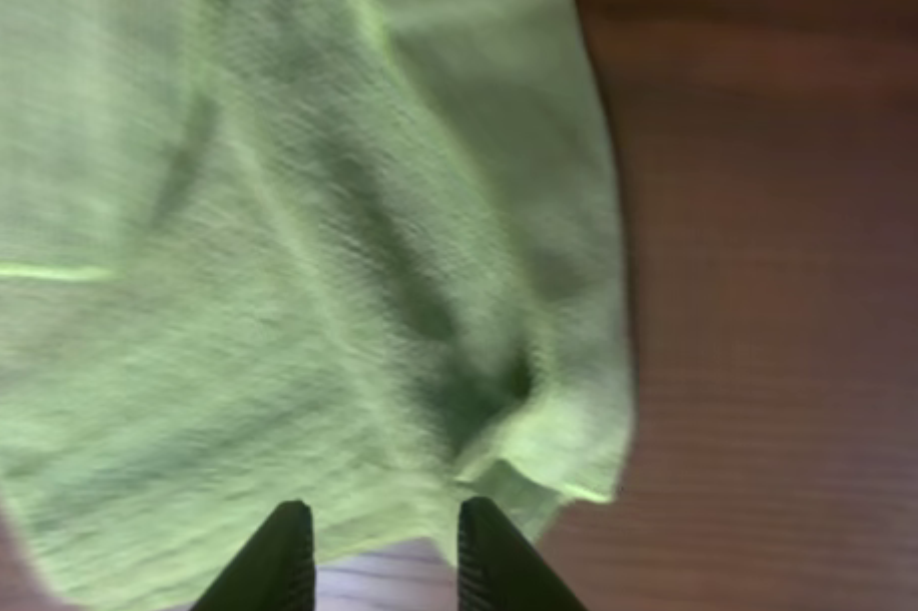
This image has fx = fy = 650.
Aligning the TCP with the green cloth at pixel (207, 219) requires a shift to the left.
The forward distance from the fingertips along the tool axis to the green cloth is 11cm.
